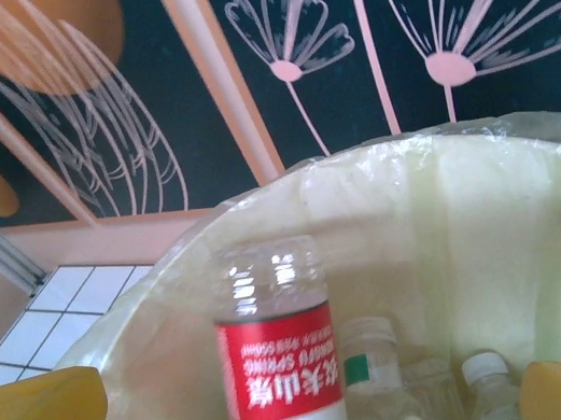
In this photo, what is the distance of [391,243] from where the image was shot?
275 mm

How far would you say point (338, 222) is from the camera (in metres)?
0.26

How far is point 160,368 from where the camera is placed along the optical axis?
213 mm

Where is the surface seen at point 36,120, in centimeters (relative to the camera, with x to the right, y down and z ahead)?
(-31.1, -11.4, 56.0)

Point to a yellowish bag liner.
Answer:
[410, 195]

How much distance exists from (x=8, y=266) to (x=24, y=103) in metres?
0.43

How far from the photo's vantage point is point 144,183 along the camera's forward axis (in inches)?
23.33

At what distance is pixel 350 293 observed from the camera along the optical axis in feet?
0.98

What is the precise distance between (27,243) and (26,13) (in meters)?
0.50

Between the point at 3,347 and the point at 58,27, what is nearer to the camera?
the point at 58,27

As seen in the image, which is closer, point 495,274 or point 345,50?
point 495,274

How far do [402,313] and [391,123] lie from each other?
197mm

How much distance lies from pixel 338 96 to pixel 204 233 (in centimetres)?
23.9

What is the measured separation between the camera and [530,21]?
0.32 meters

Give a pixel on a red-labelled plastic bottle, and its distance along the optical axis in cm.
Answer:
(278, 382), 19.8 cm

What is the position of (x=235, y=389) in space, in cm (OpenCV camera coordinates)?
(-2.2, 8.8, 20.6)

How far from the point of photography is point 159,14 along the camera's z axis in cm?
40.8

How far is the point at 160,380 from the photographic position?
0.693 feet
